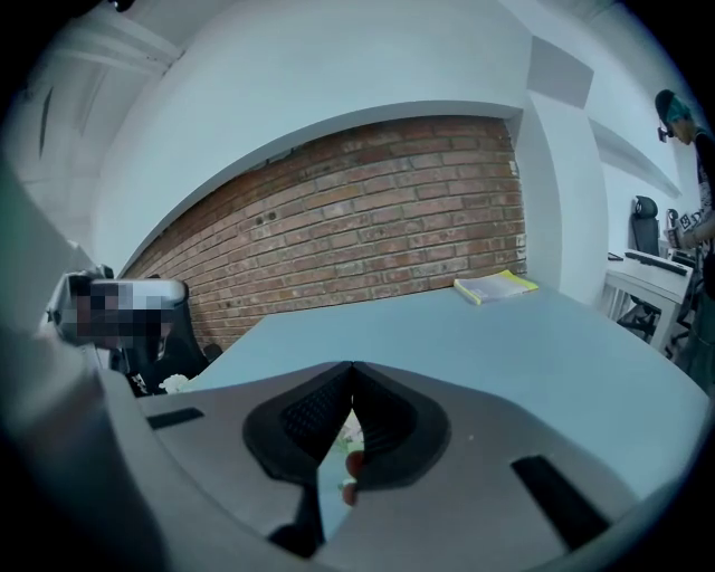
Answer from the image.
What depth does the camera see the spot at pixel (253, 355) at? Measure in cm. It's roughly 46.1 cm from the lens.
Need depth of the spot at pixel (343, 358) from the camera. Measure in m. I'd say 0.394 m.
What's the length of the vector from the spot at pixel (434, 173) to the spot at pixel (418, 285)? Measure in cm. Close to 43.4 cm.
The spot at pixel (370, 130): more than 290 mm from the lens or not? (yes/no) yes
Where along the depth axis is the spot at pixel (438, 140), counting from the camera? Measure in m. Roughly 0.484 m.
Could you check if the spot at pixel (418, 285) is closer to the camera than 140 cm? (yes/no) yes
